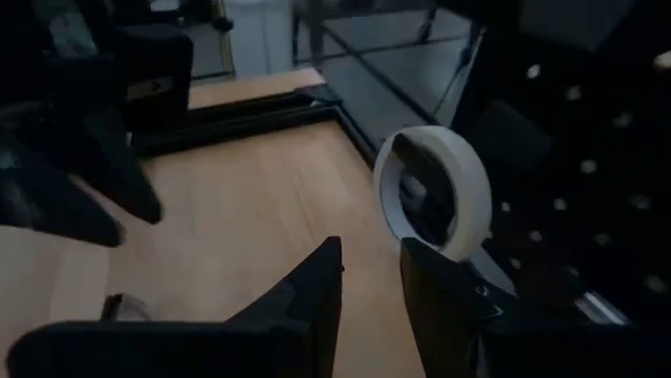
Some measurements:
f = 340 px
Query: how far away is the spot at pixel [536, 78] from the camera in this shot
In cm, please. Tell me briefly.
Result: The range from the camera to the spot at pixel [536, 78] is 22.4 centimetres.
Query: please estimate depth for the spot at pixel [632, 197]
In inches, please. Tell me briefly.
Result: From the lens, the spot at pixel [632, 197] is about 7.3 inches away.
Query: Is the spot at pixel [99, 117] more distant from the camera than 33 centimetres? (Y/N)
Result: N
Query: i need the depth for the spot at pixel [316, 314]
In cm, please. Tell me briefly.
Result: The depth of the spot at pixel [316, 314] is 6.1 centimetres.
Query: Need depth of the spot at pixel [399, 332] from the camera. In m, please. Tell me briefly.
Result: The spot at pixel [399, 332] sits 0.284 metres from the camera.
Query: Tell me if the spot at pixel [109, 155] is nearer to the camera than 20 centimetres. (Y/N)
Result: Y
